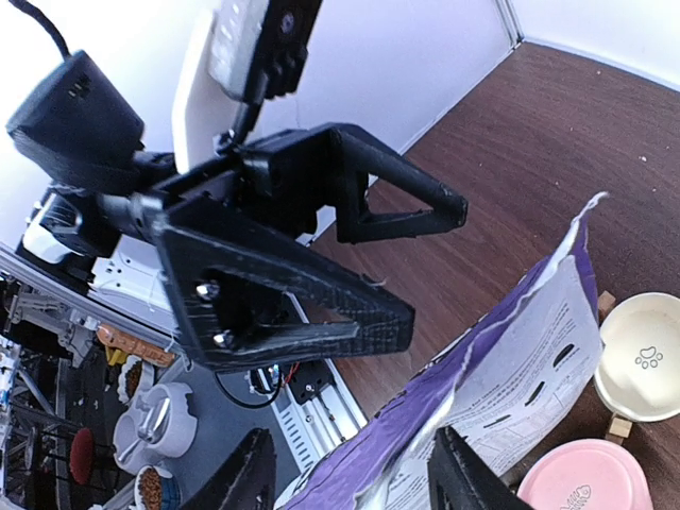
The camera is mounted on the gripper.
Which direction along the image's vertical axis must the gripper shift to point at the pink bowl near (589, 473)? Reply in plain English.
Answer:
Down, in the image.
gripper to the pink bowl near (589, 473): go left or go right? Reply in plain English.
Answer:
I'd say right.
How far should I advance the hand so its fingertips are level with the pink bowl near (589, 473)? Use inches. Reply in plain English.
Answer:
Roughly 3.1 inches ahead of the tips.
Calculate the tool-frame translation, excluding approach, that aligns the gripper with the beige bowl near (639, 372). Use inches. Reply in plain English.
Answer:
In gripper coordinates, pointing the fingers straight at the beige bowl near (639, 372) calls for a shift of 11.5 inches right and 5.1 inches down.
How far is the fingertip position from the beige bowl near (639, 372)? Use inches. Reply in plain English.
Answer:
The fingertips are 13.6 inches from the beige bowl near (639, 372).
